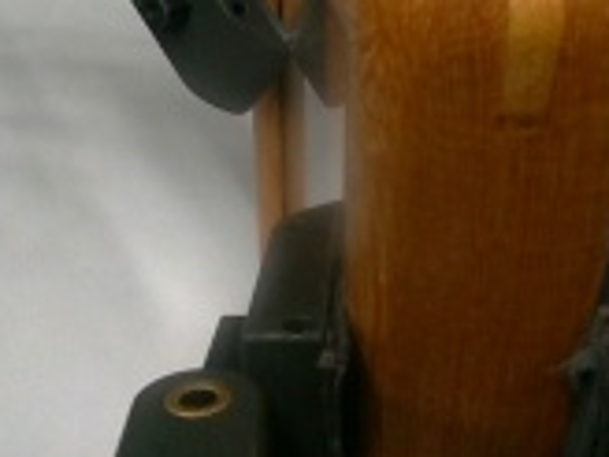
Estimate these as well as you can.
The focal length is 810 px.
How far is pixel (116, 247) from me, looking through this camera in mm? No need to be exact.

285 mm

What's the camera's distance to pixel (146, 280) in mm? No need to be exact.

276 mm

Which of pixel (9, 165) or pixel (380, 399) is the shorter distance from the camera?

Pixel (380, 399)

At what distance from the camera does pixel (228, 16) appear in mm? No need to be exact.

145 mm

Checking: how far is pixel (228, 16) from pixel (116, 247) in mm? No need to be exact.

155 mm

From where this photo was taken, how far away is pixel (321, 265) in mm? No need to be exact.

86 mm

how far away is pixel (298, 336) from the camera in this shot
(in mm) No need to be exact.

74 mm

